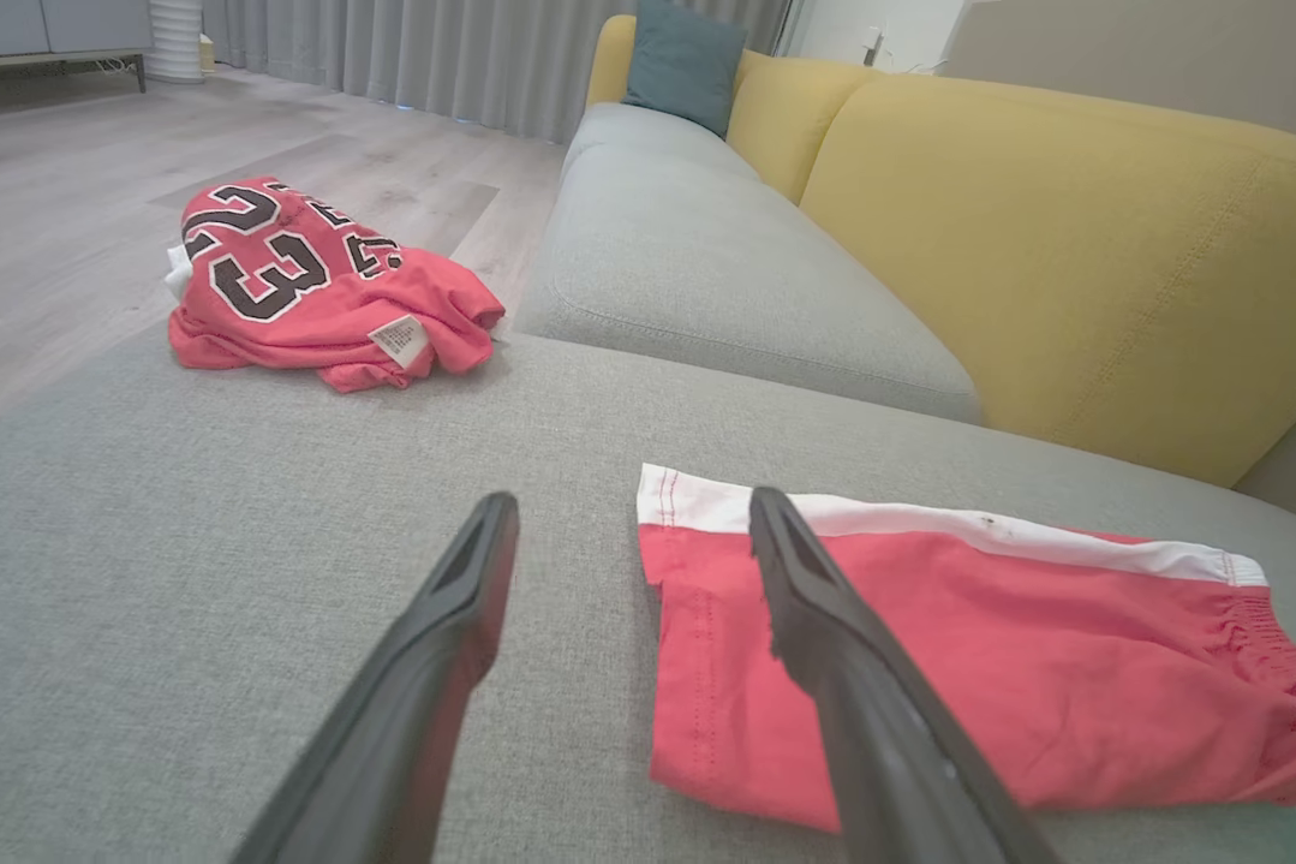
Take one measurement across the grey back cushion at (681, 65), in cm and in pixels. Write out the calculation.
Physical size: about 43.7 cm
Opposite edges: (633, 56), (734, 76)
Size in the image = sqrt((734 - 633)^2 + (76 - 56)^2) = 103 px
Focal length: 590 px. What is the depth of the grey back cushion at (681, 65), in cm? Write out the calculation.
Distance from the camera = focal length * physical size / size in the image = 590 * 43.7 / 103 = 250.3 cm
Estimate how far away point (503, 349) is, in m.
0.42
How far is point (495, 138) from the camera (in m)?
3.08
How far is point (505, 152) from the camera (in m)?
2.88
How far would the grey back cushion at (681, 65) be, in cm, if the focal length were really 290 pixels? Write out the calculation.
Distance from the camera = focal length * physical size / size in the image = 290 * 43.7 / 103 = 123.0 cm
